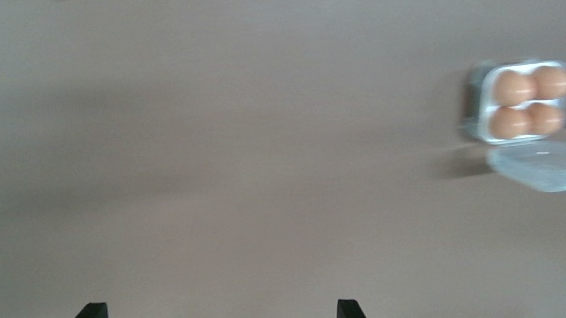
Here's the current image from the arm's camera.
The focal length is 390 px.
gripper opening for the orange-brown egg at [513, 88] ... 5.4 cm.
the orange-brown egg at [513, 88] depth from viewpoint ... 45.4 cm.
